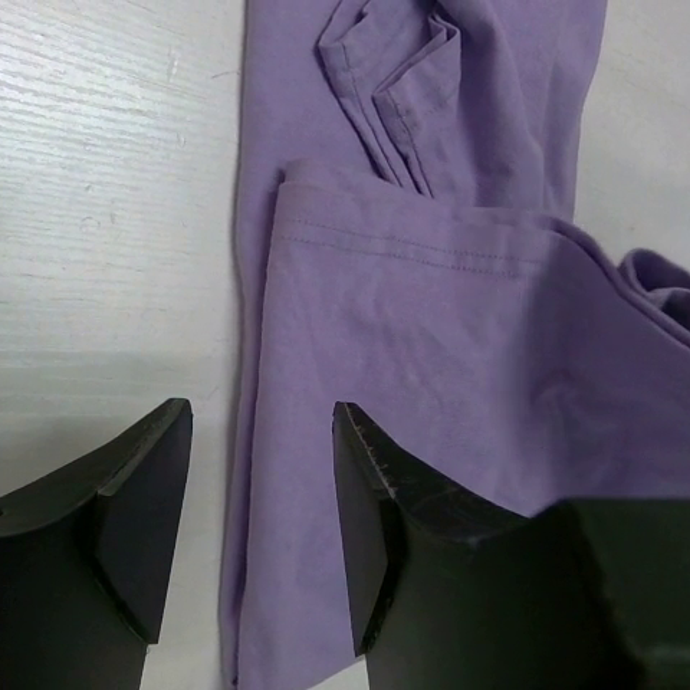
Input: Along the approach axis, how far is the cloth seen at (x=449, y=101) ahead of the jaws?
Output: ~164 mm
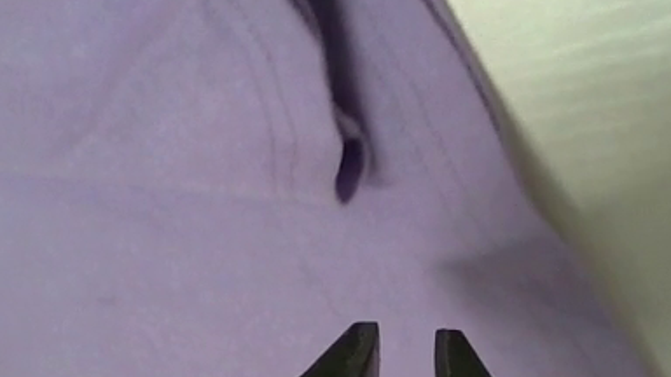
Input: Along the approach axis, how far is the cloth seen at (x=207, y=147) ahead of the jaws?
Output: ~56 mm
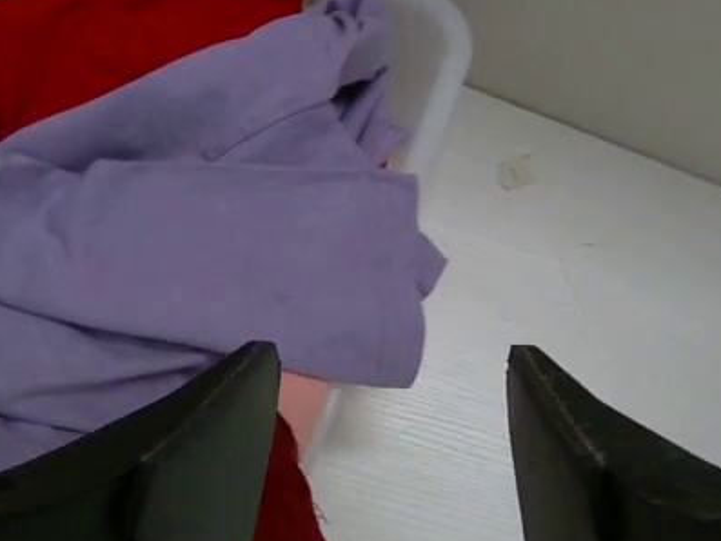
Input: Along the approach axis, how far is the cloth seen at (x=48, y=280) ahead of the jaws?
Output: ~93 mm
